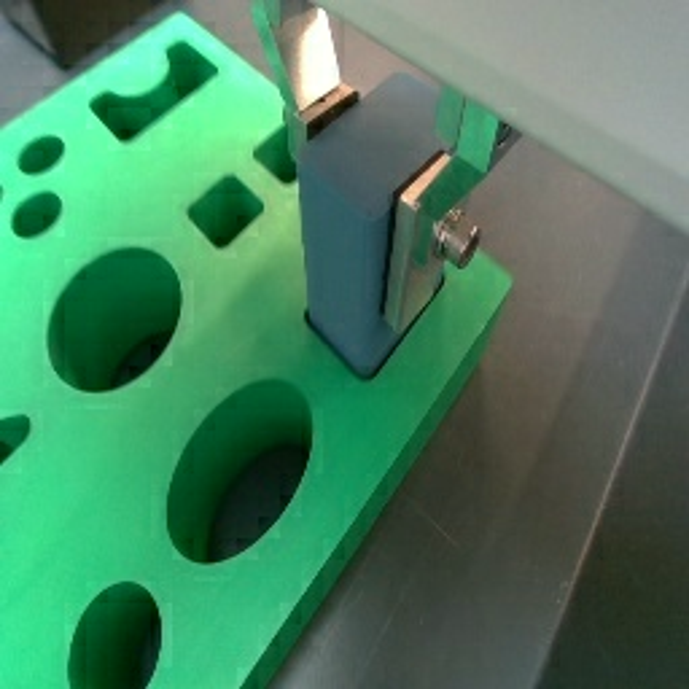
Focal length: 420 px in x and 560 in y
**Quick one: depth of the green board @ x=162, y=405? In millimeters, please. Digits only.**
152

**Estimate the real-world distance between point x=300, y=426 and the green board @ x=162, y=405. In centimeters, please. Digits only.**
5.4

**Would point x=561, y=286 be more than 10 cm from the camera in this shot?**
Yes

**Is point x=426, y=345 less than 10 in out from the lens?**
Yes

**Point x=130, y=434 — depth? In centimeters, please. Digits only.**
14.8

